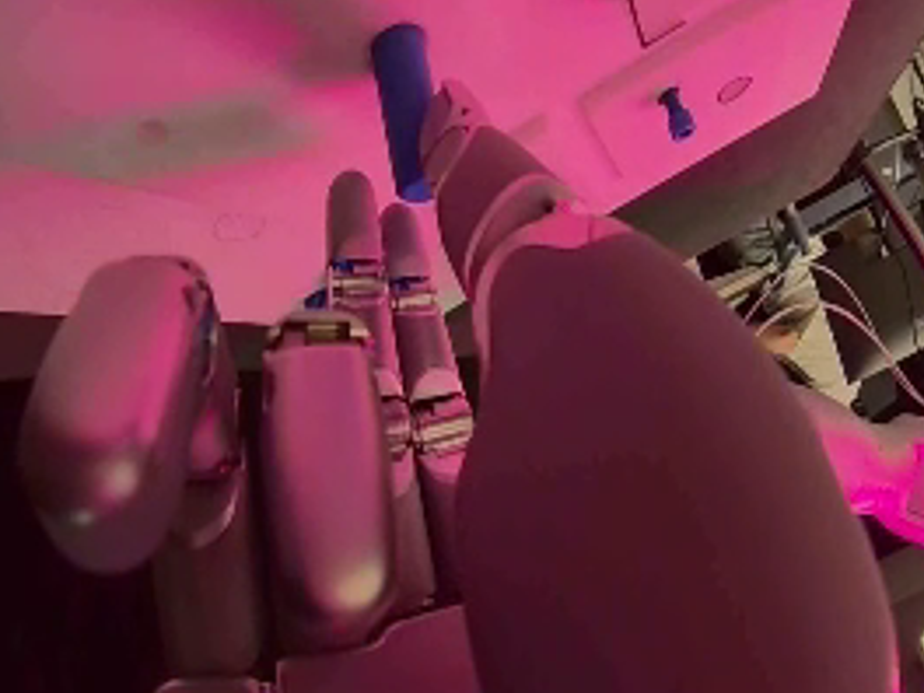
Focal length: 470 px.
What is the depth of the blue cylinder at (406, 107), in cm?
11.4
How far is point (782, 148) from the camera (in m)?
0.40
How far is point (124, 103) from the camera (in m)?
0.10
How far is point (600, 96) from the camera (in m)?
0.21
